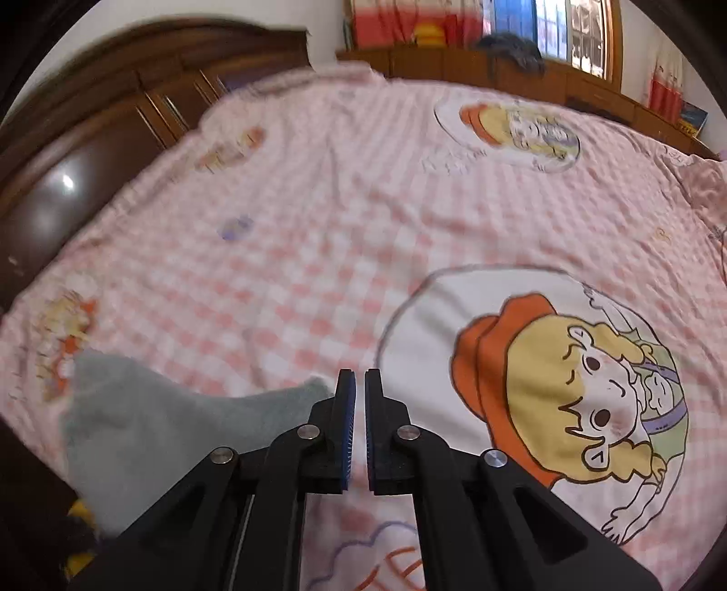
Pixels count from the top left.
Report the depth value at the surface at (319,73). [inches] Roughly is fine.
29
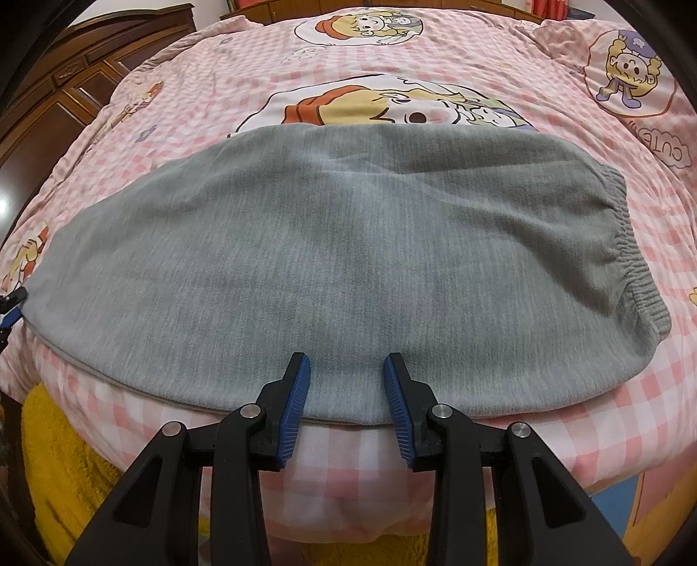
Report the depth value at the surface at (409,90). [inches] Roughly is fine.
10
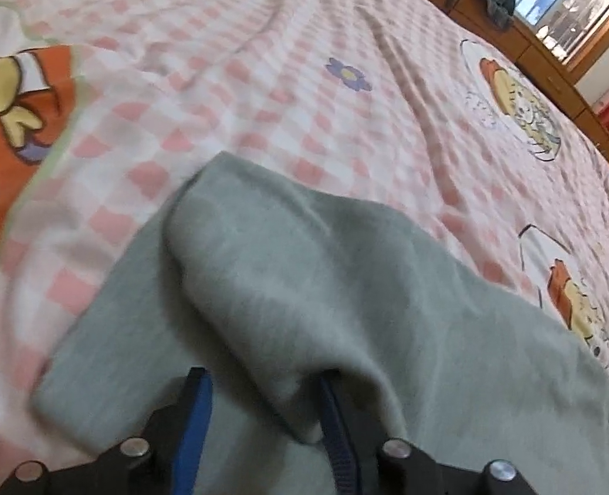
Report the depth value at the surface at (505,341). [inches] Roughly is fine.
8
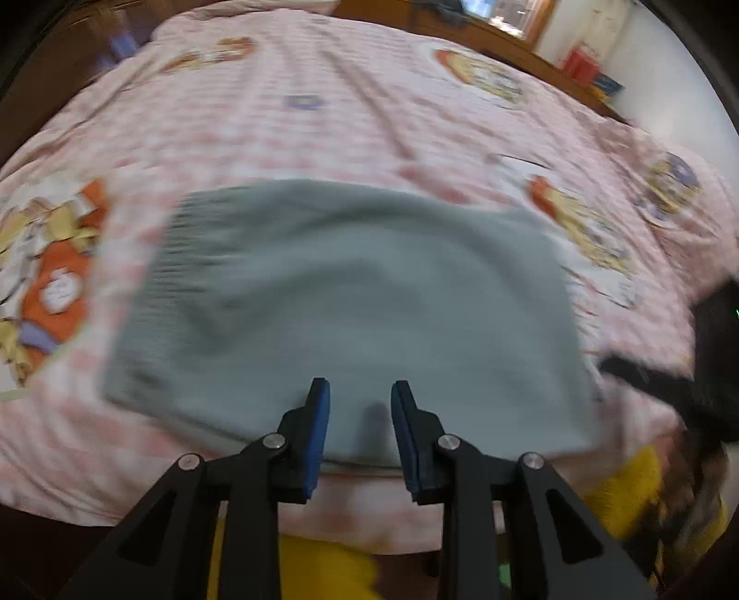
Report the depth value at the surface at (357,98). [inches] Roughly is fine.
13
